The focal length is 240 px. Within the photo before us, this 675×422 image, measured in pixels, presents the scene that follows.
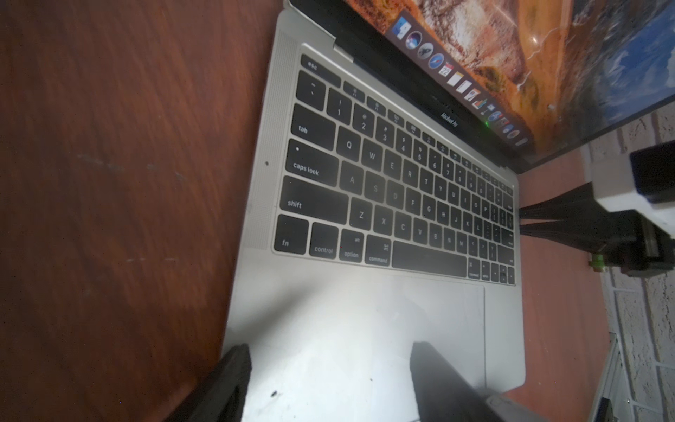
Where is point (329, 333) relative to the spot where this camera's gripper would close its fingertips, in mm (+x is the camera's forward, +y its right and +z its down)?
(34, -2, 9)

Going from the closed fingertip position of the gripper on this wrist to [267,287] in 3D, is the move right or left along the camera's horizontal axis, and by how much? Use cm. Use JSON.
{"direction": "left", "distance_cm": 3.1}

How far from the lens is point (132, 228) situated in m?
0.09

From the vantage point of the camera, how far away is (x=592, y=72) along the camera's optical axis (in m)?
0.17

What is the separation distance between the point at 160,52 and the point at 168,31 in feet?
0.03

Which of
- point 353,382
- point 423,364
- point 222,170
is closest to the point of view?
point 423,364

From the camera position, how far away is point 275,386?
110 millimetres

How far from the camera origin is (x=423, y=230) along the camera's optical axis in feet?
0.59

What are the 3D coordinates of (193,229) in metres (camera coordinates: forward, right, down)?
(0.102, -0.060, 0.005)

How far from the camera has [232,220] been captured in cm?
11.1

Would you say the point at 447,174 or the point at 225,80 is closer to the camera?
the point at 225,80

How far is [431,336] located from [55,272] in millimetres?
203

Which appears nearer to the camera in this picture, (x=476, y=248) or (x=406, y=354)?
(x=406, y=354)

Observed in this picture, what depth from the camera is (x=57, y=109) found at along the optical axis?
8.3 cm

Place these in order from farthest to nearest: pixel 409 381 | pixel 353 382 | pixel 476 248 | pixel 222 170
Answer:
pixel 476 248 > pixel 409 381 > pixel 353 382 > pixel 222 170

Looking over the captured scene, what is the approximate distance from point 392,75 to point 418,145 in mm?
51

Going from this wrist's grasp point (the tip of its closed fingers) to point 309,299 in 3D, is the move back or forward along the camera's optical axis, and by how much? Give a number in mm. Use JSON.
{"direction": "forward", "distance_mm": 30}

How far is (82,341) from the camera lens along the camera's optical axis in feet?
0.27

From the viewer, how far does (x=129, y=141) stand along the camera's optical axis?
93mm

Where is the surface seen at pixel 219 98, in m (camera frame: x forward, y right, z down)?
(0.112, -0.053, -0.053)

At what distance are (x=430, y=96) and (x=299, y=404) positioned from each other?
20.5cm

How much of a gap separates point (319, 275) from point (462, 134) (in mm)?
184

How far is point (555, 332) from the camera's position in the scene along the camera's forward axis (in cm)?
32.2

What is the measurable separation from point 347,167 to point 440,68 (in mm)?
95

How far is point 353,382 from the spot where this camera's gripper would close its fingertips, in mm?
55

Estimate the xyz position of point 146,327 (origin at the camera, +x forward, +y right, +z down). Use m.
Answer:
(0.092, -0.072, 0.040)
